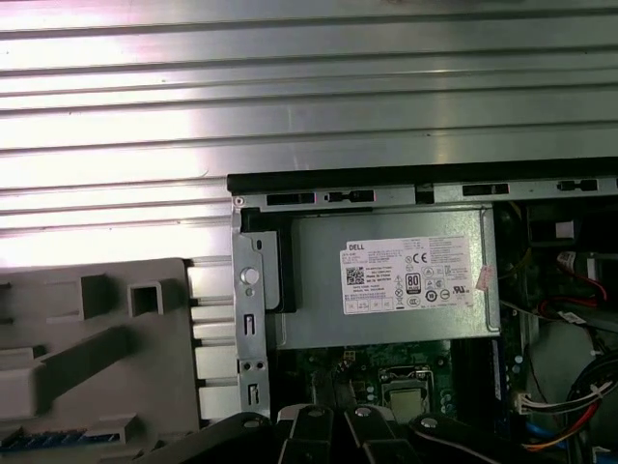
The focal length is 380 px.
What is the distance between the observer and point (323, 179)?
213 mm

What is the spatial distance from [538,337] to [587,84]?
268 mm

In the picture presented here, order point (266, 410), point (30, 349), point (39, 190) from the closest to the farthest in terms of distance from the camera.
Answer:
point (266, 410) → point (30, 349) → point (39, 190)

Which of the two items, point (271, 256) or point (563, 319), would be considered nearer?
point (271, 256)

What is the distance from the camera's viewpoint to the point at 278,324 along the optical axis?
8.72 inches

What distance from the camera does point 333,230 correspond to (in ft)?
0.735

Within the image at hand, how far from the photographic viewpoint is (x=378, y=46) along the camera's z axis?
39.0cm

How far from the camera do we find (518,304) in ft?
1.202

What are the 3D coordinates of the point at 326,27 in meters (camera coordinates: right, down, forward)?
(0.018, -0.214, 0.390)

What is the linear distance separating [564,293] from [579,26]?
27.9cm

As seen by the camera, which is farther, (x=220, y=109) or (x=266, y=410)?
(x=220, y=109)

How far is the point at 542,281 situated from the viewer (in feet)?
1.210

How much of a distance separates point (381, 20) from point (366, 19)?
0.016 m

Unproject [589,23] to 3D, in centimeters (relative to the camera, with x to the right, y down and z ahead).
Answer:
(29.4, -22.2, 39.6)

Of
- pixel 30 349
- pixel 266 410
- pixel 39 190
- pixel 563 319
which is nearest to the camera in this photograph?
pixel 266 410

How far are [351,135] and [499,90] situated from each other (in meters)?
0.162

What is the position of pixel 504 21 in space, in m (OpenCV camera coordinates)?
(0.204, -0.224, 0.394)

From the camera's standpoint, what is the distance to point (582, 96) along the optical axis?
39.5 cm

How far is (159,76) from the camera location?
15.16 inches

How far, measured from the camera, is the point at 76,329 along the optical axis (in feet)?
1.206

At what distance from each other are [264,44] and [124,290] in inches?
11.15

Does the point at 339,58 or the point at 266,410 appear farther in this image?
the point at 339,58

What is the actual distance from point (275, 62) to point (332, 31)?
0.067 metres
